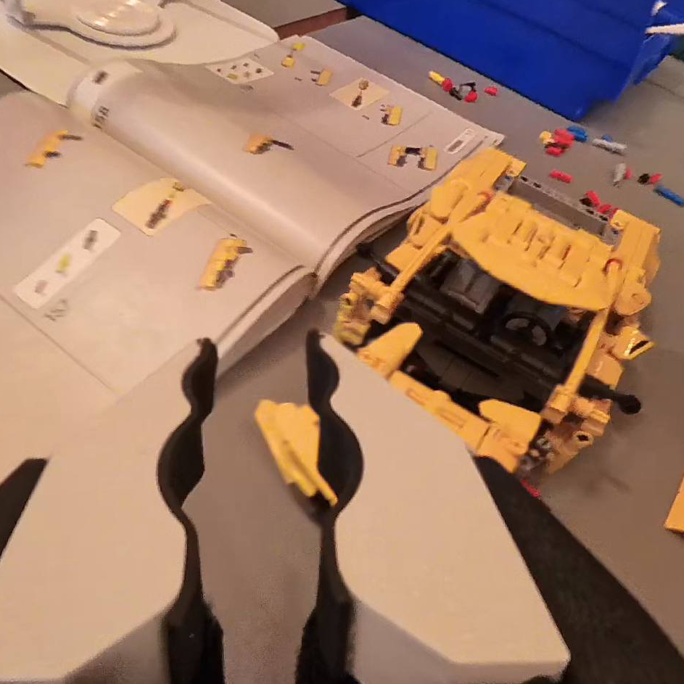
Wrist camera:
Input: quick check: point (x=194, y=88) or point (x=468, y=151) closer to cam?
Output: Point (x=194, y=88)
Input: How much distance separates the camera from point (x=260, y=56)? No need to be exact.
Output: 19in
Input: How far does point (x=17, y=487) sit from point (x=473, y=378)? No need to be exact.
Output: 7in
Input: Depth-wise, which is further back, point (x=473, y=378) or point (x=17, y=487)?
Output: Point (x=473, y=378)
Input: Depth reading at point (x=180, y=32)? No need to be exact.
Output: 18in
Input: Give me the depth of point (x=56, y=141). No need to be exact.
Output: 11in
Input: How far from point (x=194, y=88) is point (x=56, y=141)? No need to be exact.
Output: 4in
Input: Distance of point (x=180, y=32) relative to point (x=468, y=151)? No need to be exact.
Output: 9in
